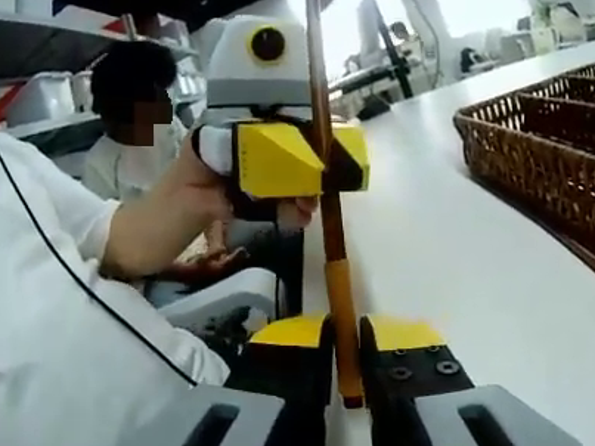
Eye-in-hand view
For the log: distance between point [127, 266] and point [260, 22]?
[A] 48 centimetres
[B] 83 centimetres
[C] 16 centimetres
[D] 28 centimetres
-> D
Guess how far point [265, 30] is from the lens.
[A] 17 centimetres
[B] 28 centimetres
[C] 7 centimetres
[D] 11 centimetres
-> A
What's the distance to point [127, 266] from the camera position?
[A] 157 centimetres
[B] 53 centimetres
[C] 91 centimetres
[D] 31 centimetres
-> D
